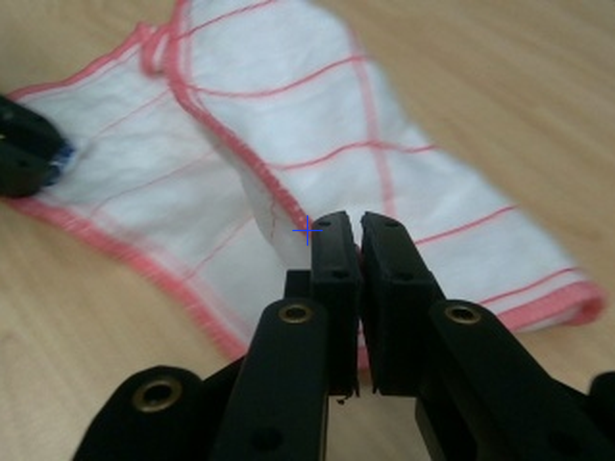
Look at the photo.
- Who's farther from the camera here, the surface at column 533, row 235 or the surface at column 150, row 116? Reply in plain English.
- It would be the surface at column 150, row 116.
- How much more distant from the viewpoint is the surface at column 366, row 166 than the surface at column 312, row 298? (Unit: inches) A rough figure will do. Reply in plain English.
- The surface at column 366, row 166 is farther by 4 inches.
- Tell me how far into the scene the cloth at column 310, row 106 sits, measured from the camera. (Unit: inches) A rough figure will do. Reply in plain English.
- Around 8 inches.
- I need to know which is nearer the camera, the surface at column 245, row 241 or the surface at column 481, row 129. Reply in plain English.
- The surface at column 245, row 241 is nearer.
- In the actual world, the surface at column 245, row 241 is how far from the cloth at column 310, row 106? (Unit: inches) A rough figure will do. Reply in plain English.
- Around 3 inches, point to point.
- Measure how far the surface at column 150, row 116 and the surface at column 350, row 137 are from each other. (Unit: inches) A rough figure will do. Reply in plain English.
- About 4 inches apart.
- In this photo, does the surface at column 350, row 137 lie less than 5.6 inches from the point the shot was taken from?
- no
